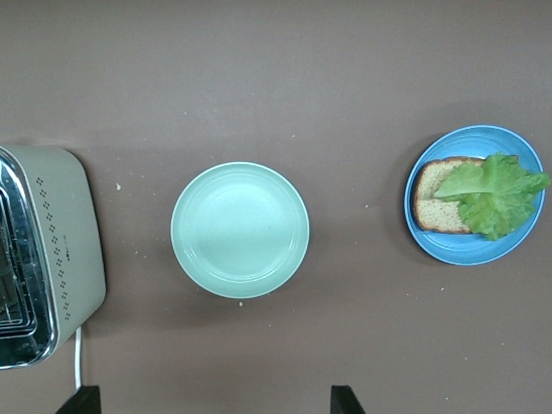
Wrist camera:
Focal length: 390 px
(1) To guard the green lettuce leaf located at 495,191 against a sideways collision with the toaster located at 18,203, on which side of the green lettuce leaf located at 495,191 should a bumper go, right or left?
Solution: left
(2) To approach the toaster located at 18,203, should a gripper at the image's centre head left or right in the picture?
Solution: left
